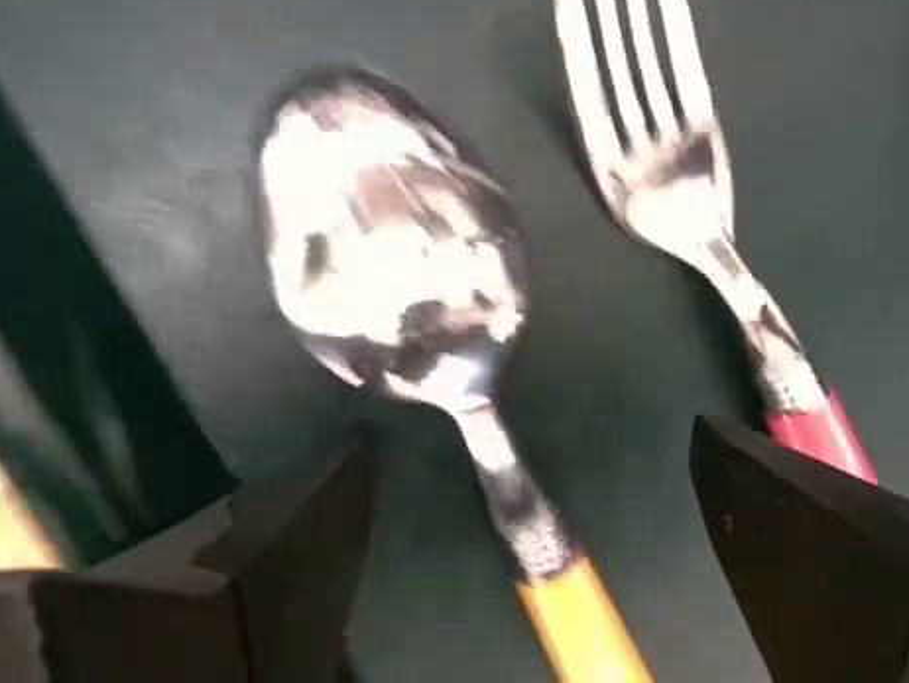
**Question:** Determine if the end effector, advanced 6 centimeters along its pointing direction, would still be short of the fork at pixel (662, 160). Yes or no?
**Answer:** No.

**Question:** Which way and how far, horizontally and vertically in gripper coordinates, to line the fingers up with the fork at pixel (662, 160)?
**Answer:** Right: 2.5 centimeters, up: 4.5 centimeters.

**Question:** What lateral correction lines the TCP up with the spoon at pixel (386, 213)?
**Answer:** Left: 2.6 centimeters.

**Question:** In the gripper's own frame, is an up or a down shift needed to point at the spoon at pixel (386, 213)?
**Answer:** Up.

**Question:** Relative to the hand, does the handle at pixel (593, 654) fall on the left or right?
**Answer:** Right.

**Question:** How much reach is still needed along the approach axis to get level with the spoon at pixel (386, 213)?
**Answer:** 1.6 centimeters.

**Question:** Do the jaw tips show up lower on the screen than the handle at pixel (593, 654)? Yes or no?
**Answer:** No.

